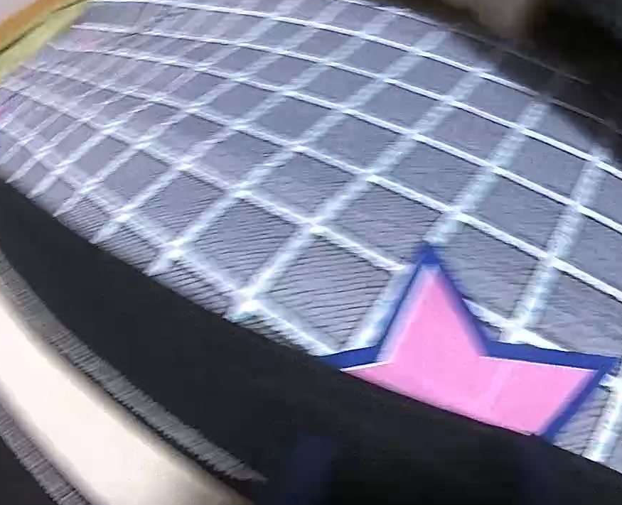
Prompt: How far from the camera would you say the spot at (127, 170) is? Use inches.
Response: ~8.5 inches.

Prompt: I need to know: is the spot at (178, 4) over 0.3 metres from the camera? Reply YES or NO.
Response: YES.

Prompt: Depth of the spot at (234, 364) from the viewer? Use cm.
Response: ~12.6 centimetres.

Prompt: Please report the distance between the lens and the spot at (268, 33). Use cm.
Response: ~29.7 centimetres.

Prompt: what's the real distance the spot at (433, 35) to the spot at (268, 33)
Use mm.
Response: ~117 millimetres.

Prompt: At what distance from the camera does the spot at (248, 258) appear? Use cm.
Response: ~16.3 centimetres.

